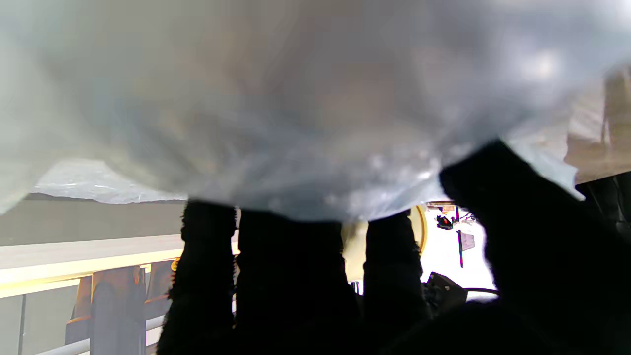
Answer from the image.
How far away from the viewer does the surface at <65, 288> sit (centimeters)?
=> Approximately 41.9 centimeters
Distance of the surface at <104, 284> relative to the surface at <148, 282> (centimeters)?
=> Approximately 7.5 centimeters
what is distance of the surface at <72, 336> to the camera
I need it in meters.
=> Approximately 0.415 meters
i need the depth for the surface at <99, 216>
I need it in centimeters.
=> Approximately 48.0 centimeters
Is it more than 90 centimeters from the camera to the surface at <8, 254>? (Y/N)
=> N
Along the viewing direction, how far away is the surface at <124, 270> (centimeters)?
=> Approximately 49.4 centimeters
